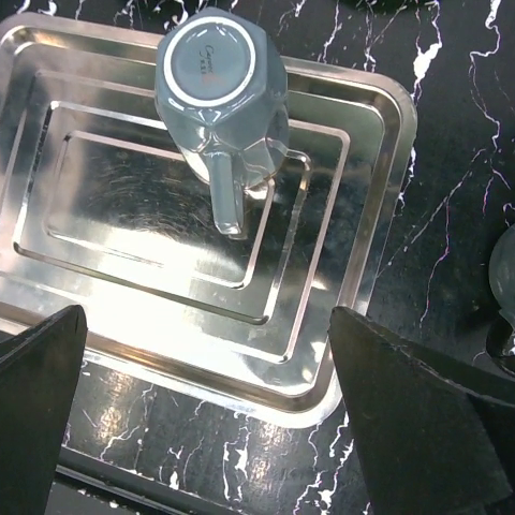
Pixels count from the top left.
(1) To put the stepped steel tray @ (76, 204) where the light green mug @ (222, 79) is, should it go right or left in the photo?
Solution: right
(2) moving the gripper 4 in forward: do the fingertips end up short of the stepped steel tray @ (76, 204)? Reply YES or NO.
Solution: YES
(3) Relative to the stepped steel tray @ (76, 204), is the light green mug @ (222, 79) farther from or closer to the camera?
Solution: closer
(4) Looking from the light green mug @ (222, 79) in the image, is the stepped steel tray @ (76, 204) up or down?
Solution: down
